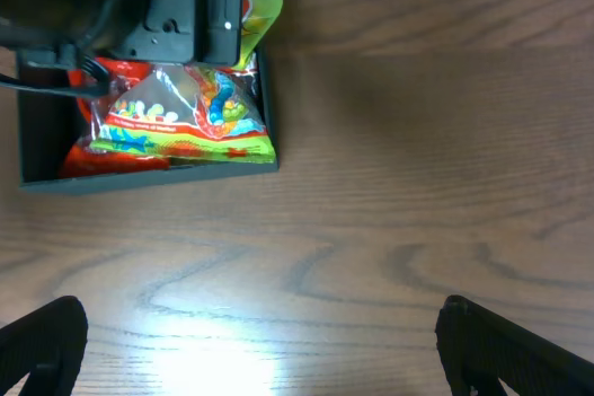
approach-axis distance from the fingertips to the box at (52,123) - 0.243 m.
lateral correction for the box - Left by 0.183 m.
